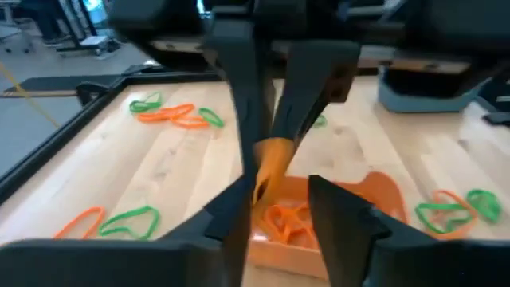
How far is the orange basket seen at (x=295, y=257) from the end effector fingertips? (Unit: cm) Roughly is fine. 13
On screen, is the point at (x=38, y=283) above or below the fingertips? below
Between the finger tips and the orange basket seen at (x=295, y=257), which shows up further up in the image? the finger tips
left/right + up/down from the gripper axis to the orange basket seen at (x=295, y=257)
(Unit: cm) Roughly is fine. right 2, down 10
